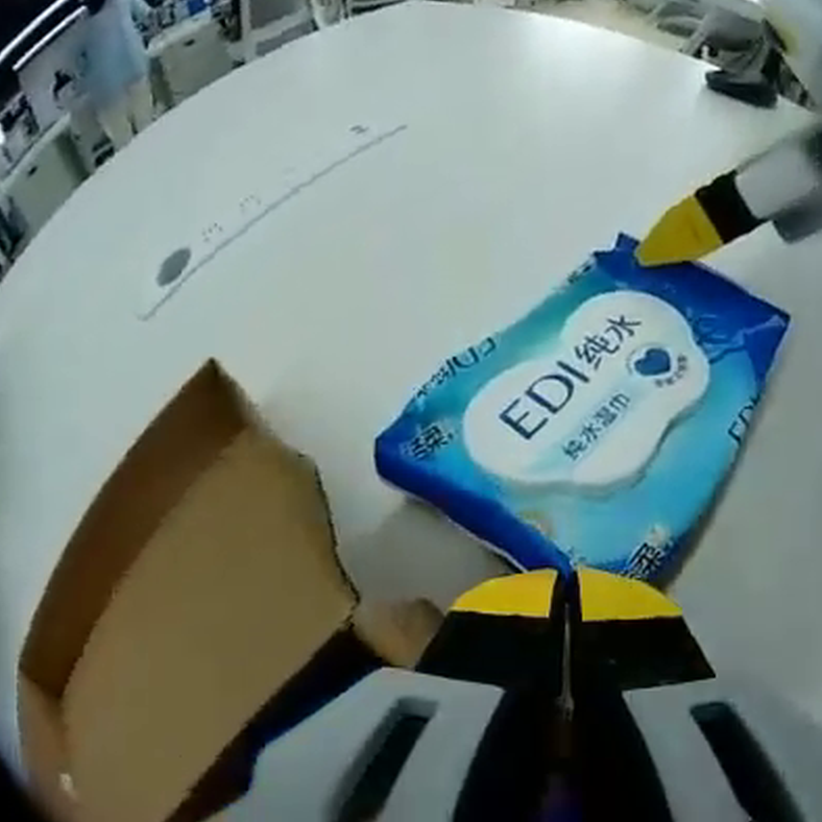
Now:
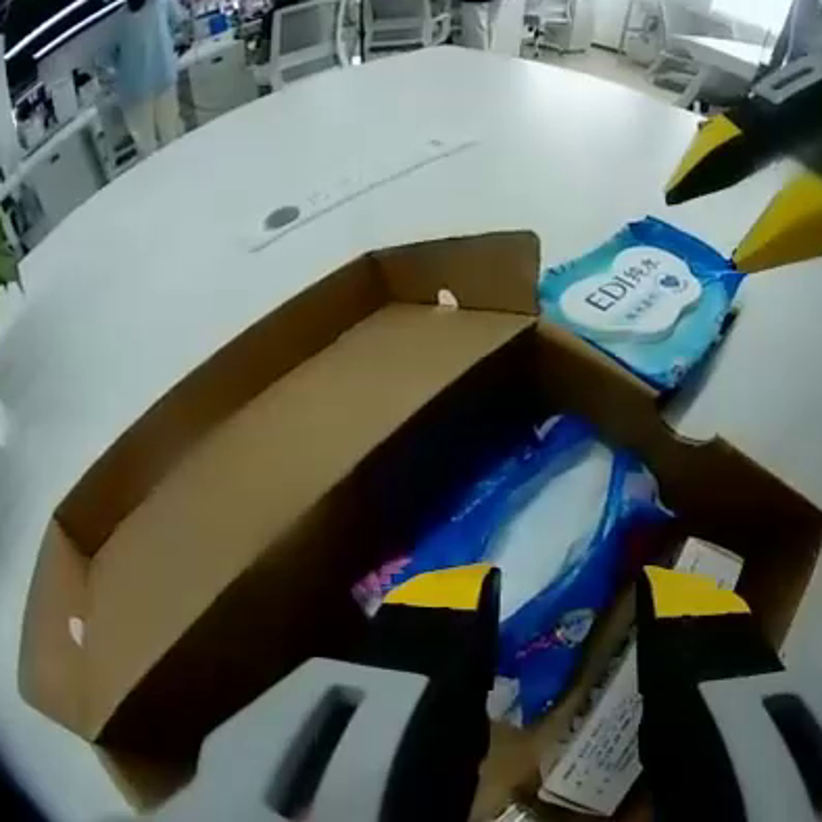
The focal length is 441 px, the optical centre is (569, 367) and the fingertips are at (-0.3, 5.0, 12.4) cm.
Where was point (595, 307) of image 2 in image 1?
[515, 432]
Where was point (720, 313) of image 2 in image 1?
[742, 416]
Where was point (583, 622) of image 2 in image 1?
out of view
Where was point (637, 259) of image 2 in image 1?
[602, 320]
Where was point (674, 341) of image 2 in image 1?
[652, 486]
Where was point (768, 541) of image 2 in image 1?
out of view
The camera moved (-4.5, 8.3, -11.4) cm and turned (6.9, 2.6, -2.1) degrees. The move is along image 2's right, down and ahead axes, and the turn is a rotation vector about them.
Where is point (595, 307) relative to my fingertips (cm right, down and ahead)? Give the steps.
Same point in image 1: (515, 432)
Lens distortion: small
With the camera's turn undone = (515, 432) rotated by (-6.9, -2.6, 2.1) degrees = (489, 486)
Disparity in y = 486 - 307 = 179 px
Pixels from centre = 486 - 367 = 119 px
Depth = (focal length · move down - pixels from centre · move ahead) / disparity = (441 · 8.3 - 119 · (-11.4)) / 179 = (3660.3 - (-1356.6)) / 179 = 5016.9 / 179 = 28.0 cm
Right of the camera = (x - centre x) · depth / focal length = (595 - 569) · 28.0 / 441 = 1.7 cm
Down from the camera = (y - centre y) · depth / focal length = (307 - 367) · 28.0 / 441 = -3.8 cm
From the fingertips = (right, down, depth) - fingertips = (1.7, -3.8, 28.0) - (-0.3, 5.0, 12.4) = (2.0, -8.8, 15.6) cm
Would the fingertips close on that exact spot? no
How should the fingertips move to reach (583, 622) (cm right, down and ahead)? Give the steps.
Same point in image 1: out of view, so can't triangulate
Depth ≈ 14.9 cm
Right of the camera ≈ 0.5 cm
Down from the camera ≈ 9.8 cm
From the fingertips = (right, down, depth) - fingertips = (0.5, 9.8, 14.9) - (-0.3, 5.0, 12.4) = (0.8, 4.8, 2.5) cm
Would the fingertips close on that exact spot? no
